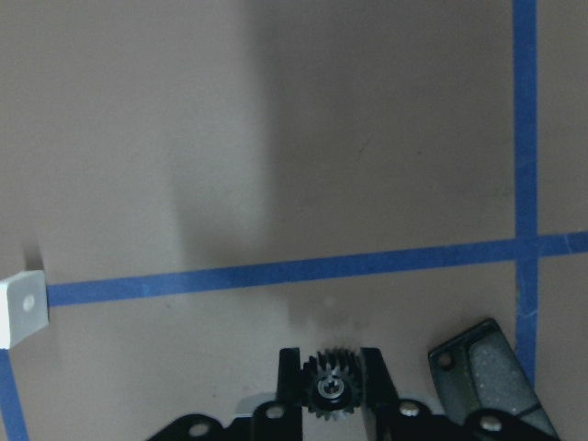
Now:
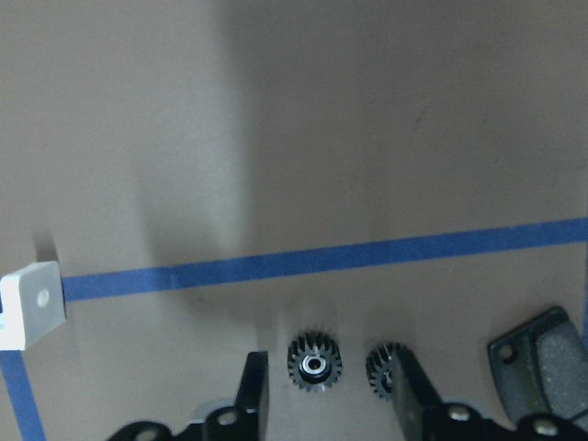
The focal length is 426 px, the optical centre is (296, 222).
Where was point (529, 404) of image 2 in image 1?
[467, 409]
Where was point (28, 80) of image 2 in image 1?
[23, 113]
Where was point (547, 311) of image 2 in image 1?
[480, 323]
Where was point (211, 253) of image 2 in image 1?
[179, 265]
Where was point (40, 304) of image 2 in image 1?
[26, 308]
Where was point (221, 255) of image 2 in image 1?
[188, 268]
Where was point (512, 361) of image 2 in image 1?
[450, 368]
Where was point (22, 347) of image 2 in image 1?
[7, 347]
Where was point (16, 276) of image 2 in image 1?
[6, 282]
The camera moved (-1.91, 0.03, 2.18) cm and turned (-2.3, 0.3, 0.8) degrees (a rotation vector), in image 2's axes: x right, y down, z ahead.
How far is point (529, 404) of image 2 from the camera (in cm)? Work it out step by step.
Same point in image 1: (467, 409)
Lens distortion: small
Without the rotation = (467, 409) rotated by (2.3, -0.3, -0.8) degrees = (464, 386)
Parallax in x = 464 - 529 = -65 px
Pixels from centre = 464 - 296 = 168 px
Depth = (focal length × move right - pixels from centre × move ahead) / parallax = (426 × (-1.91) - 168 × 2.18) / (-65) = (-813.66 - 366.24) / (-65) = -1179.9 / (-65) = 18.2 cm
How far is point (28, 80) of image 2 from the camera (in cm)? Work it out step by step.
Same point in image 1: (23, 113)
Lens distortion: small
Without the rotation = (23, 113) rotated by (2.3, -0.3, -0.8) degrees = (15, 98)
Parallax in y = 98 - 80 = 18 px
Pixels from centre = 98 - 222 = -124 px
Depth = (focal length × move down - pixels from centre × move ahead) / parallax = (426 × 0.03 - (-124) × 2.18) / 18 = (12.78 - (-270.32)) / 18 = 283.1 / 18 = 15.7 cm
